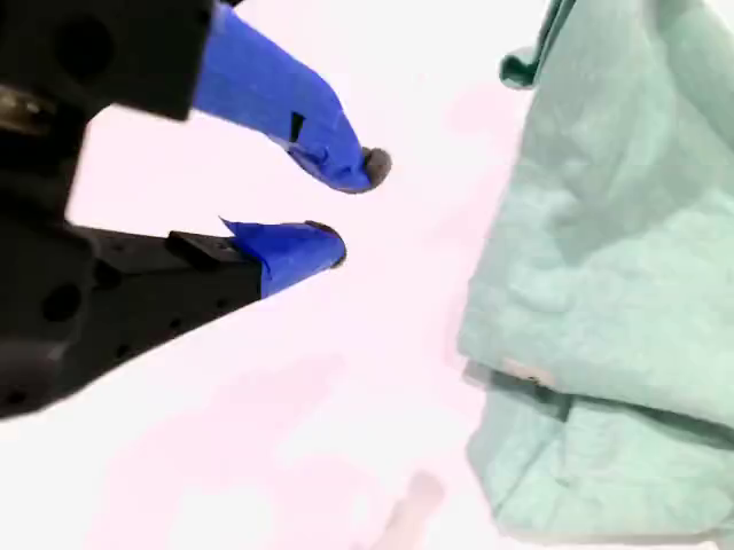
Prompt: How far does the camera sit from the point at (654, 429)? Round it.
Response: 0.16 m.

Prompt: The point at (654, 429) is how far from the point at (477, 528)? Round it.
Response: 0.07 m.

Prompt: Which is farther away in this picture, the point at (451, 473) or the point at (564, 489)?
Response: The point at (451, 473).

Prompt: Tell me the distance between the point at (451, 473) and the point at (564, 489). Round it.
Response: 0.04 m.

Prompt: How far does the point at (640, 455) lie from the point of view of this shot? Round it.
Response: 0.16 m.

Prompt: How far back from the lens is the point at (517, 452)? Round it.
Response: 0.18 m.

